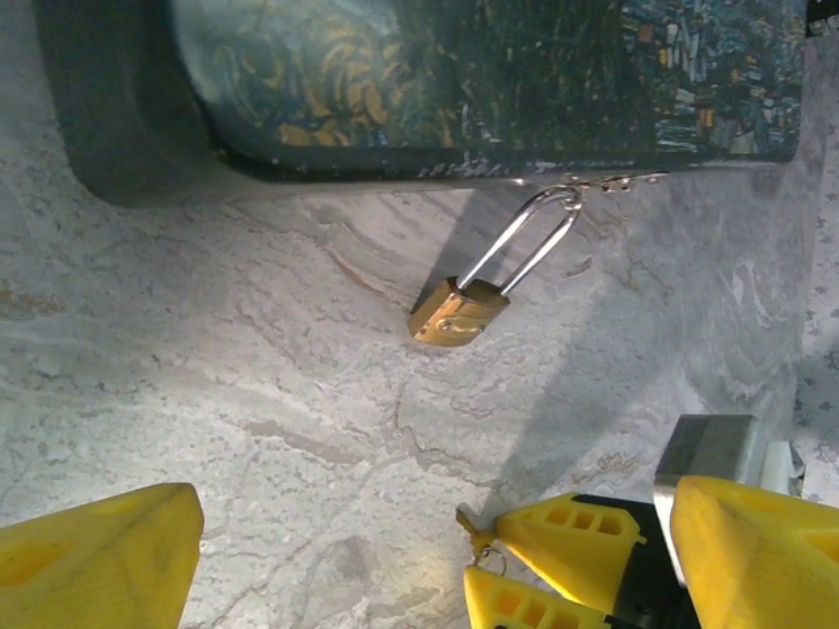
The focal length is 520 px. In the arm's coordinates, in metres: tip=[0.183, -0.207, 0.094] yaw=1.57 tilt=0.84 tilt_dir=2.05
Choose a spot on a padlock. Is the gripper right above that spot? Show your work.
Padlock: at (456, 312)
Going straight down, the gripper lands at: (234, 412)
Offset right in the picture ≈ 0.071 m
Offset up in the picture ≈ 0.026 m
Picture right, in the arm's axes = (cos(yaw), sin(yaw)) = (cos(1.57), sin(1.57)) = (0.001, 1.000)
Picture up, in the arm's axes = (-sin(yaw), cos(yaw)) = (-1.000, 0.001)
Move = offset right × picture right + offset up × picture up = 0.071 × (0.001, 1.000) + 0.026 × (-1.000, 0.001) = (-0.026, 0.071) m
New position = tip + move = (0.183, -0.207) + (-0.026, 0.071) = (0.157, -0.136) m
Distance to move = √((-0.026)² + 0.071²) = 0.076 m
Lined up (within 0.02 m)? 0.076 ≥ 0.02, so no
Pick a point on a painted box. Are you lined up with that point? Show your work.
Painted box: at (431, 79)
Going straight down, the gripper lands at: (234, 412)
Offset right in the picture ≈ -0.003 m
Offset up in the picture ≈ 0.072 m
Picture right, in the arm's axes = (cos(yaw), sin(yaw)) = (cos(1.57), sin(1.57)) = (0.001, 1.000)
Picture up, in the arm's axes = (-sin(yaw), cos(yaw)) = (-1.000, 0.001)
Move = offset right × picture right + offset up × picture up = -0.003 × (0.001, 1.000) + 0.072 × (-1.000, 0.001) = (-0.072, -0.003) m
New position = tip + move = (0.183, -0.207) + (-0.072, -0.003) = (0.111, -0.210) m
Distance to move = √((-0.072)² + (-0.003)²) = 0.072 m
Lined up (within 0.02 m)? 0.072 ≥ 0.02, so no
